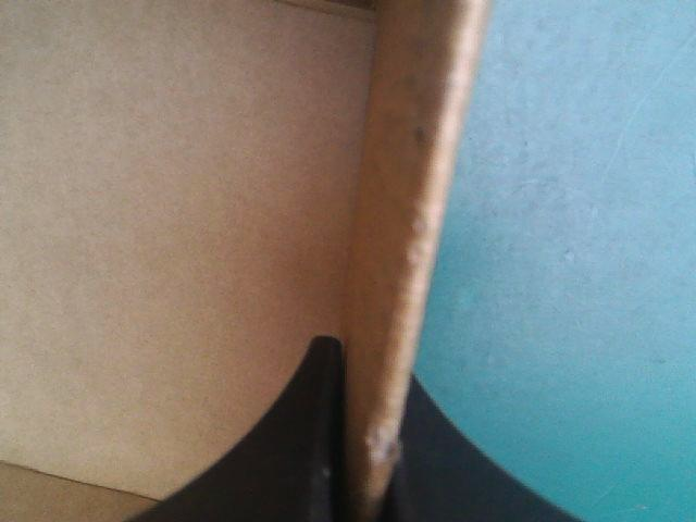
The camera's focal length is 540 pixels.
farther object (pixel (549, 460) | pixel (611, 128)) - Pixel (549, 460)
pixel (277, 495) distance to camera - 64 mm
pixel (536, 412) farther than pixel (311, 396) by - 91 mm
